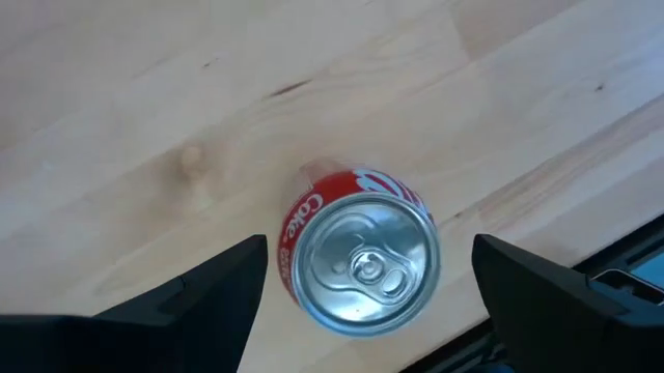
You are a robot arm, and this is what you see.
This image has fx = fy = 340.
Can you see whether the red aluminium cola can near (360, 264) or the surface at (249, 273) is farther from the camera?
the red aluminium cola can near (360, 264)
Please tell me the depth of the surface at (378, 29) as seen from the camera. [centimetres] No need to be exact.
22 centimetres
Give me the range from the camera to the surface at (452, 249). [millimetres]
258 millimetres
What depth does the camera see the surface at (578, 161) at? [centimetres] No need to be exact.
26 centimetres
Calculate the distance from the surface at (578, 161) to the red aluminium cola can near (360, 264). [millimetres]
226 millimetres
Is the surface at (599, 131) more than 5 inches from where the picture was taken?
yes
